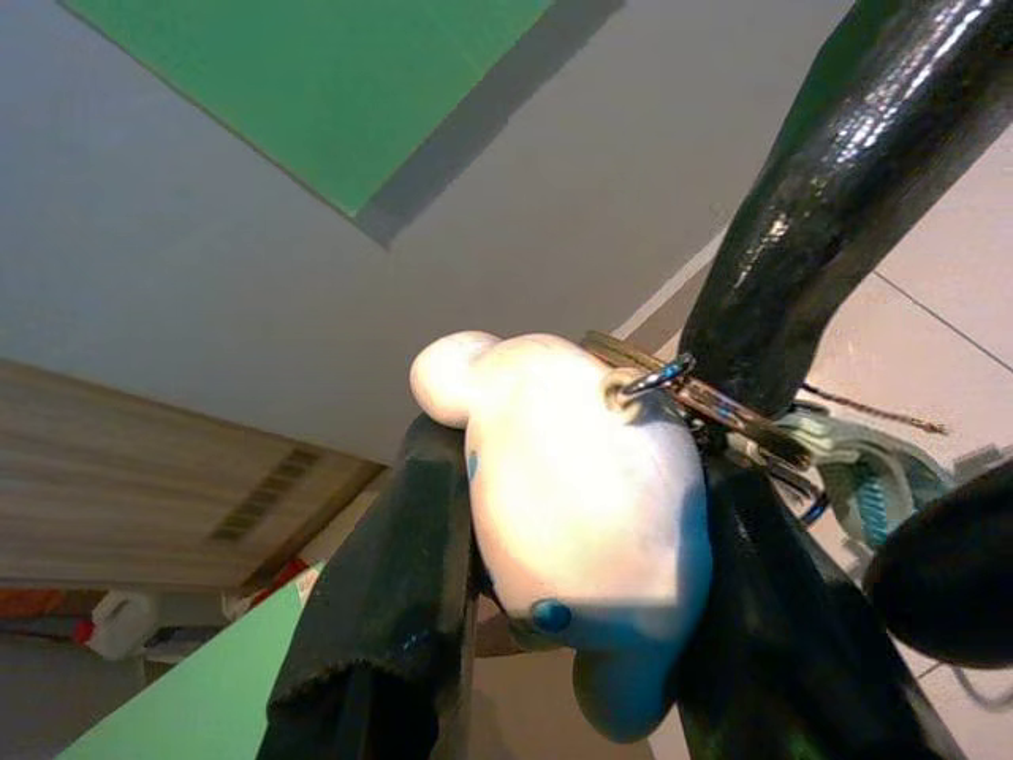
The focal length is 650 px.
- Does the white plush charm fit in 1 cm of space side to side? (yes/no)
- No.
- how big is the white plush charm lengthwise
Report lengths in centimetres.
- 4.2 cm.
